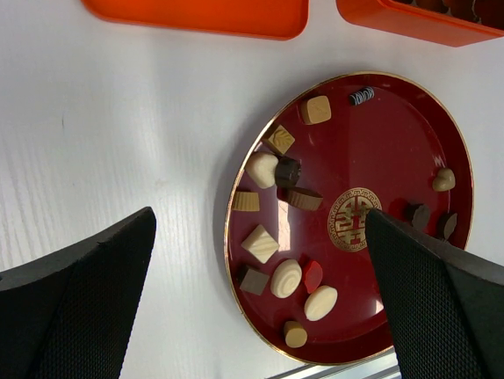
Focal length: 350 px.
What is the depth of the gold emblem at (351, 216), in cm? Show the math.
Real size ~ 6.7 cm
Edge pixels: (340, 248), (362, 188)
Size in pixels = sqrt((362 - 340)**2 + (248 - 188)**2) = 64 px
Depth = focal length * real size / size in pixels = 350 * 6.7 / 64 = 36.6 cm
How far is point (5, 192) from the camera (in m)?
0.247
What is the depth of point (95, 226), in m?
0.274
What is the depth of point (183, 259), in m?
0.305
